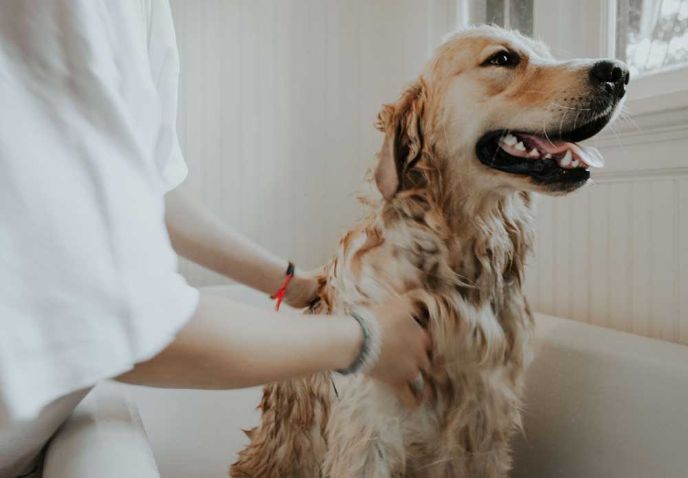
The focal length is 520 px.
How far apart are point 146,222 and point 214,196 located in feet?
5.60

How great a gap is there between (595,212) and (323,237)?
114 cm

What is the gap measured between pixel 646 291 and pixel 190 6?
177cm

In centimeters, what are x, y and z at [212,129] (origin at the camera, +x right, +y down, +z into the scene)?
(-50, -42, 201)

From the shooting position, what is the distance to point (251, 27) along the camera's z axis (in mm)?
2016

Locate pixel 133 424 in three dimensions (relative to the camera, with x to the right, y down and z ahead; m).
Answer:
(-0.23, 0.21, 0.58)

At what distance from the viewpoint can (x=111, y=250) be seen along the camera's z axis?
337 mm

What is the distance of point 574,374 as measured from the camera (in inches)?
36.6

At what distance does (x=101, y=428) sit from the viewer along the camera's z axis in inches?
21.4

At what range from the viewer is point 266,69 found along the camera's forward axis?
2043 mm

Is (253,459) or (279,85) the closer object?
(253,459)

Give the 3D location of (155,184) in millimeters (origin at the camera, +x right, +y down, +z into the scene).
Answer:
(-147, -42, 407)

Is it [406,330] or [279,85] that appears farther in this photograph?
[279,85]

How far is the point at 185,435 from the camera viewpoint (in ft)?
4.44

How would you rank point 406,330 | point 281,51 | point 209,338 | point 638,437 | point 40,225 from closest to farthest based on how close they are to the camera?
point 40,225 < point 209,338 < point 406,330 < point 638,437 < point 281,51

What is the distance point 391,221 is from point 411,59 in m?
1.12

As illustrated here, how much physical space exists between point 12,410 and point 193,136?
1797 millimetres

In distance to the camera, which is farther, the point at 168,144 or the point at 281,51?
the point at 281,51

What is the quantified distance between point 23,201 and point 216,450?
114cm

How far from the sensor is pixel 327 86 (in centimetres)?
207

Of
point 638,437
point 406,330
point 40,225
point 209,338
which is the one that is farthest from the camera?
point 638,437

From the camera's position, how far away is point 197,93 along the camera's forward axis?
1.97 metres

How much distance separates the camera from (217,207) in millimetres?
2033
